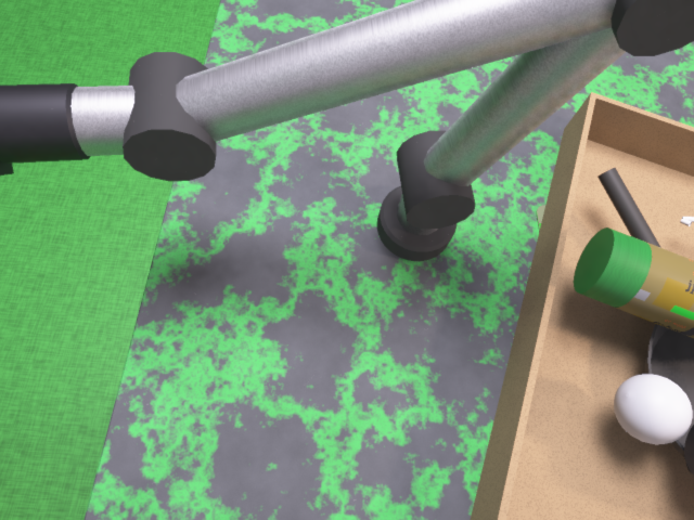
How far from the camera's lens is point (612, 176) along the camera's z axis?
0.609 m

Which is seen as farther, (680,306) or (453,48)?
(680,306)

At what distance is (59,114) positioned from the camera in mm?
388

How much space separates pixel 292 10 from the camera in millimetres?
784

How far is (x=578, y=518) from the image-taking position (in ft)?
1.699

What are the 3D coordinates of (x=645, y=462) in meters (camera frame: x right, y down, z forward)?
(0.322, 0.218, 0.546)

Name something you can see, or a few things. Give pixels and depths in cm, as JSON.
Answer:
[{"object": "ball", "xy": [653, 408], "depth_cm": 47.4}]

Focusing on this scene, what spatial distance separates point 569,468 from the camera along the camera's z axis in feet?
1.762

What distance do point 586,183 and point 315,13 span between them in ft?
1.562

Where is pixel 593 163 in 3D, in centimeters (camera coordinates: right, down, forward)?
(34.3, -13.5, 70.7)

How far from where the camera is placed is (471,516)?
20.16 inches

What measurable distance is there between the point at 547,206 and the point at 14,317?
1339mm

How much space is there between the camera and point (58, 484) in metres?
1.188

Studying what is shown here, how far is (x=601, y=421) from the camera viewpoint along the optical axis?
0.560m

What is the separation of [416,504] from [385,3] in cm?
71.8

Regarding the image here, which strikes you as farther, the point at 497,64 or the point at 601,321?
the point at 497,64

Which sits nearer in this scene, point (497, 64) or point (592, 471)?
point (592, 471)

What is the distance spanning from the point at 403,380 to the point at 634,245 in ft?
0.911
